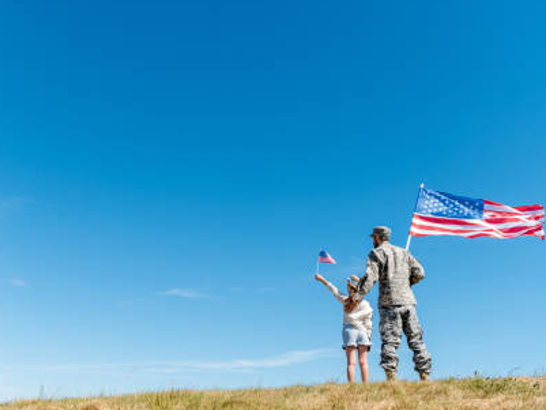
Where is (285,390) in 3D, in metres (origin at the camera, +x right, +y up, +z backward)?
(0.20, -3.11, -9.47)

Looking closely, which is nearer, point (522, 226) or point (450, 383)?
point (450, 383)

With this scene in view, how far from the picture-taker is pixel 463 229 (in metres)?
13.4

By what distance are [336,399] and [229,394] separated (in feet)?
6.16

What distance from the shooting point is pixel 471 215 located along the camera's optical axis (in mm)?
13455

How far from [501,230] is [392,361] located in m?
5.09

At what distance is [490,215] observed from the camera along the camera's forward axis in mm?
13550

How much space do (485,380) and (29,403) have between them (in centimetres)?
713

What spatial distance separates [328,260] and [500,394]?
652cm

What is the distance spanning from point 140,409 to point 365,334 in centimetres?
498

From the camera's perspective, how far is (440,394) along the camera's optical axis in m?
7.96

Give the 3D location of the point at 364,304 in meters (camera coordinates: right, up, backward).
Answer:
(1.73, -1.90, -10.85)

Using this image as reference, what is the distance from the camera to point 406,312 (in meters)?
10.6

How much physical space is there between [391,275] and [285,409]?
437 centimetres

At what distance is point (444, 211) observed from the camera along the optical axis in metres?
13.3

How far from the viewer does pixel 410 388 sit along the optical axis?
27.3 feet

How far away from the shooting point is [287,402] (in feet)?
24.1

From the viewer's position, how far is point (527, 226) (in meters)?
13.6

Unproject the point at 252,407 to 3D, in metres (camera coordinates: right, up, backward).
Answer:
(-0.27, -2.61, -7.24)
